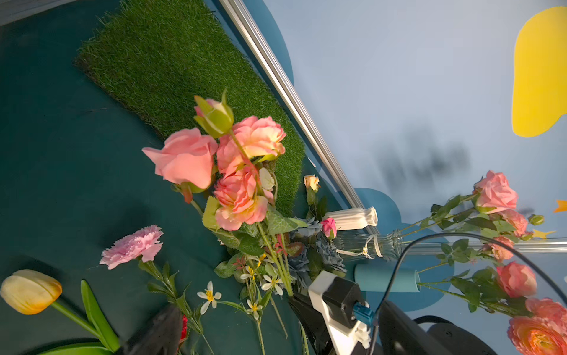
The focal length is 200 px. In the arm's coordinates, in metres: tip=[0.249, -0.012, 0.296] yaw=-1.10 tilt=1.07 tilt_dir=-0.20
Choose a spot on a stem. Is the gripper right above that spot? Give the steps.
Stem: at (56, 305)
Going straight down, the gripper lands at: (128, 272)
Gap right in the image ≈ -0.063 m
Gap up in the image ≈ -0.029 m
Image right, in the arm's axes = (cos(yaw), sin(yaw)) = (cos(-1.10), sin(-1.10)) = (0.454, -0.891)
Image up, in the arm's axes = (-sin(yaw), cos(yaw)) = (0.891, 0.454)
Move = gap right × image right + gap up × image up = -0.063 × (0.454, -0.891) + (-0.029) × (0.891, 0.454) = (-0.054, 0.043) m
New position = tip + move = (0.249, -0.012) + (-0.054, 0.043) = (0.195, 0.031) m
Length of the move = √((-0.054)² + 0.043²) = 0.069 m
Lined up (within 0.02 m)? 0.069 ≥ 0.02, so no
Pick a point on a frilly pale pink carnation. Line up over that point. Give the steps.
Frilly pale pink carnation: at (136, 244)
Going straight down, the gripper lands at: (128, 272)
Gap right in the image ≈ -0.007 m (as if seen from straight overhead; perspective puts the point's pixel right of the landing spot)
Gap up in the image ≈ 0.033 m
Image right, in the arm's axes = (cos(yaw), sin(yaw)) = (cos(-1.10), sin(-1.10)) = (0.454, -0.891)
Image up, in the arm's axes = (-sin(yaw), cos(yaw)) = (0.891, 0.454)
Move = gap right × image right + gap up × image up = -0.007 × (0.454, -0.891) + 0.033 × (0.891, 0.454) = (0.026, 0.021) m
New position = tip + move = (0.249, -0.012) + (0.026, 0.021) = (0.275, 0.009) m
Length of the move = √(0.026² + 0.021²) = 0.033 m
Lined up before moving (within 0.02 m)? 0.033 ≥ 0.02, so no
